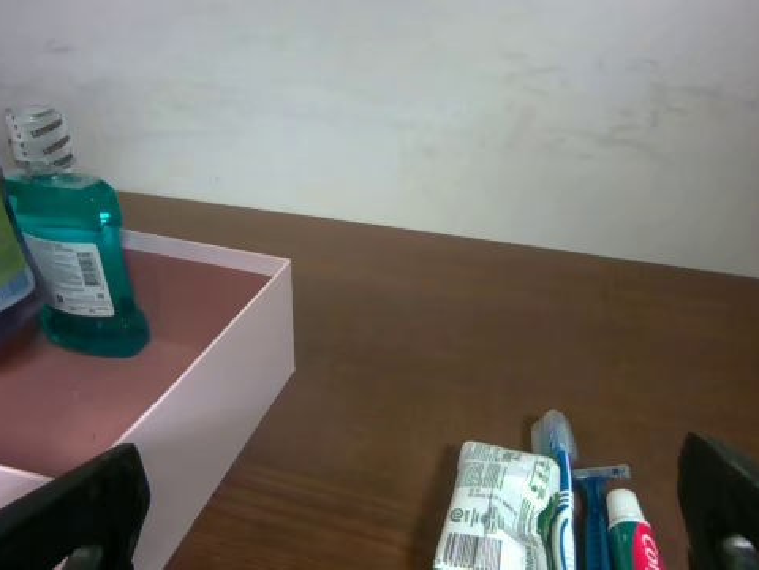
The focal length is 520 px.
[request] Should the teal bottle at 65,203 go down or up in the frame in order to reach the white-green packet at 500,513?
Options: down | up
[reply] down
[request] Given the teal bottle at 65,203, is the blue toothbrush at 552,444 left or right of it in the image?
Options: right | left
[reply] right
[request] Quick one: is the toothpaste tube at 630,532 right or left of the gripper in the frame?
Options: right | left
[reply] right
